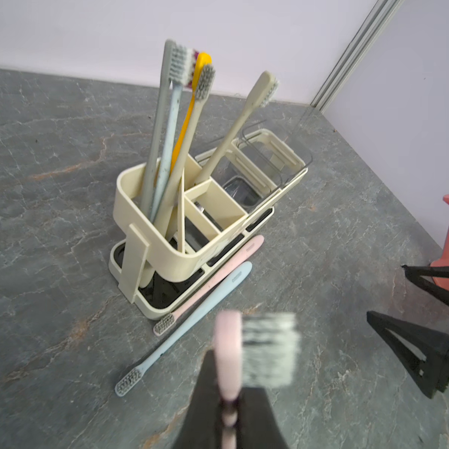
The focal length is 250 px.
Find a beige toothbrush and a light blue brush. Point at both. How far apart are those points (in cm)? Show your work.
Beige toothbrush: at (262, 92), depth ≈ 16.7 cm
Light blue brush: at (239, 273), depth ≈ 29.6 cm
Difference in the image plane ≈ 13.7 cm
Depth difference = 29.6 - 16.7 = 12.9 cm
Distance = sqrt(difference in the image plane^2 + depth difference^2) = sqrt(13.7^2 + 12.9^2) = 18.8 cm
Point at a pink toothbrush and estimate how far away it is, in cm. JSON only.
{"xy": [162, 326], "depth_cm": 23.1}
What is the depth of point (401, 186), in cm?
63.4
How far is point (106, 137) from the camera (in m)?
0.349
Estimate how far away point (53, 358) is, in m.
0.197
